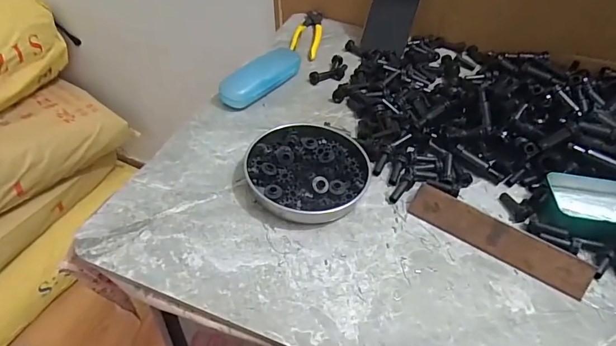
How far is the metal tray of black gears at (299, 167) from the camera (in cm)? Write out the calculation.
Edge pixels: (243, 172), (371, 172)
True size across the view ≈ 14.7 cm
Size in the image = 371 - 243 = 128 px
Focal length ≈ 410 px
Distance = focal length · true size / size in the image = 410 · 14.7 / 128 = 47.1 cm
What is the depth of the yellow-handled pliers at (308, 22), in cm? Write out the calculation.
Edge pixels: (322, 14), (308, 59)
True size across the view ≈ 8.3 cm
Size in the image = √((322 - 308)² + (59 - 14)²) = 47 px
Distance = focal length · true size / size in the image = 410 · 8.3 / 47 = 72.4 cm
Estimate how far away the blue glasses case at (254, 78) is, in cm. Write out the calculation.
Edge pixels: (221, 102), (298, 53)
True size across the view ≈ 13.1 cm
Size in the image = √((298 - 221)² + (102 - 53)²) = 91 px
Distance = focal length · true size / size in the image = 410 · 13.1 / 91 = 59.0 cm
